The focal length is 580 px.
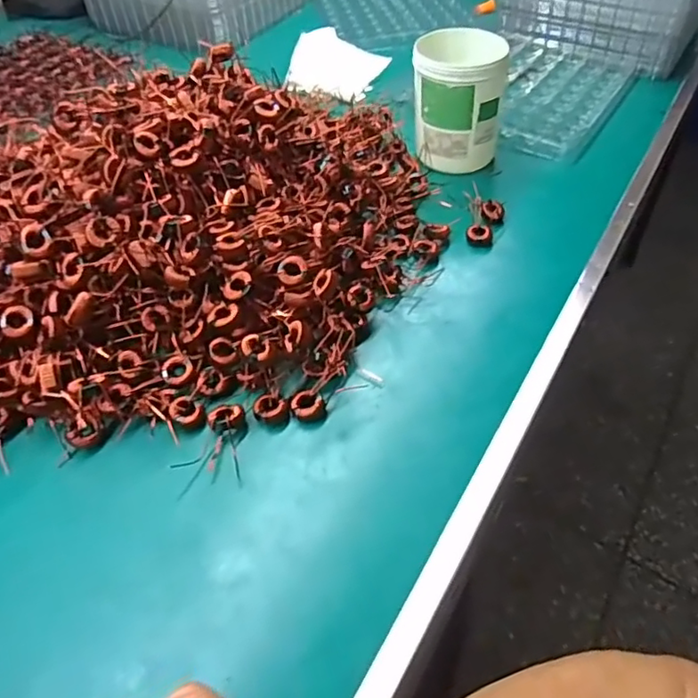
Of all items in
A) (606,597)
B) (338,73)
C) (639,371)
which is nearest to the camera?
(338,73)

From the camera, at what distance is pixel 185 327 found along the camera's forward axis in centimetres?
50.1

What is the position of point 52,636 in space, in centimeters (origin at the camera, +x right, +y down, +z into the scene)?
(-18.0, 17.3, 39.1)

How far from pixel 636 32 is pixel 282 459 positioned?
31.22 inches

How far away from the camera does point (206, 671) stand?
0.374 metres

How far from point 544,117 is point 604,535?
0.800 metres

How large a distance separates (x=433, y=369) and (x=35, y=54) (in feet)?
2.782

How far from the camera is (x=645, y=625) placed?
1.007 meters

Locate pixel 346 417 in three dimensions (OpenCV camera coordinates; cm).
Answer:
(-0.1, 5.4, 48.1)

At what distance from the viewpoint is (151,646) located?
388mm

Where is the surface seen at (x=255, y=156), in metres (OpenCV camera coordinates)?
(-0.091, -0.190, 0.559)

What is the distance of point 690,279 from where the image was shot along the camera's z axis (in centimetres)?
139.8

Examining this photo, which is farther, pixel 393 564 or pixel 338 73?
pixel 338 73

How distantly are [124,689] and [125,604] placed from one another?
5.0cm

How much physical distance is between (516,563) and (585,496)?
0.200 m

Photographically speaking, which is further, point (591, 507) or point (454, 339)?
point (591, 507)

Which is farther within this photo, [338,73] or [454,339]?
[338,73]

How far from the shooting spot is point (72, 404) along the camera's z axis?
0.466 m

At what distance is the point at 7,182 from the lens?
52.1cm

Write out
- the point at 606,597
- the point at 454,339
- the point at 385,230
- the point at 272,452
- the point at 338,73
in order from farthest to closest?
the point at 606,597
the point at 338,73
the point at 385,230
the point at 454,339
the point at 272,452

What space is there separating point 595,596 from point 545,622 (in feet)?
0.343

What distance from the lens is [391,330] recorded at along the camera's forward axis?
536 millimetres

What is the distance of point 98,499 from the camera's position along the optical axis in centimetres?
45.8
